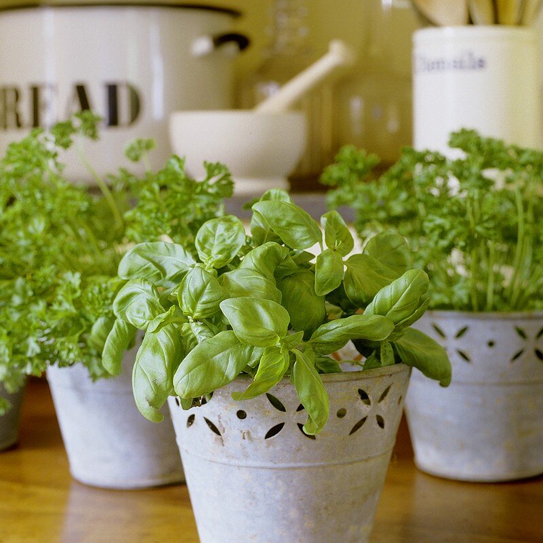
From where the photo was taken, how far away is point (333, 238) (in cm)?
60

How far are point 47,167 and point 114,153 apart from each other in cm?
46

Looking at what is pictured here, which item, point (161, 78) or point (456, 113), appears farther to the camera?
point (161, 78)

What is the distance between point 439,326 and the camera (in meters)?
0.81

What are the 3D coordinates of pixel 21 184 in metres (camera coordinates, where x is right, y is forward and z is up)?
(-0.20, 0.82, 0.07)

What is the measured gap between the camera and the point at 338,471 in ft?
1.99

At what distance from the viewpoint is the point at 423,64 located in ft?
3.34

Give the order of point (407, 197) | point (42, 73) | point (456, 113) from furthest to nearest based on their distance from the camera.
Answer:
1. point (42, 73)
2. point (456, 113)
3. point (407, 197)

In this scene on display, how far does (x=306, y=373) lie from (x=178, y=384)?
0.21ft

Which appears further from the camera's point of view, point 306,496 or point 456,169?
point 456,169

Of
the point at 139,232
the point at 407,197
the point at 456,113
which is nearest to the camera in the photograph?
the point at 139,232

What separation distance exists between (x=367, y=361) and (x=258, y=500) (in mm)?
102

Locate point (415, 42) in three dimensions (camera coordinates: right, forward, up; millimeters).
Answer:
(142, 1037, 226)

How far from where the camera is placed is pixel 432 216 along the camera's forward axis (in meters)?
0.76

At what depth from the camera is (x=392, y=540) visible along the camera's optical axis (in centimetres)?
71

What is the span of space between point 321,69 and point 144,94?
234 millimetres

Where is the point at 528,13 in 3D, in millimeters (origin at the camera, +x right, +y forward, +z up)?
(245, 1006, 247)

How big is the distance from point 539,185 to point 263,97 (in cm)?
61

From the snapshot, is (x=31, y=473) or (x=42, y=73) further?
(x=42, y=73)

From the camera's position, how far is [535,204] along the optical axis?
2.68 ft

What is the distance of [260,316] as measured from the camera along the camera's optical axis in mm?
528

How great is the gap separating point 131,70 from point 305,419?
0.77 meters

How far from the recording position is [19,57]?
127 centimetres
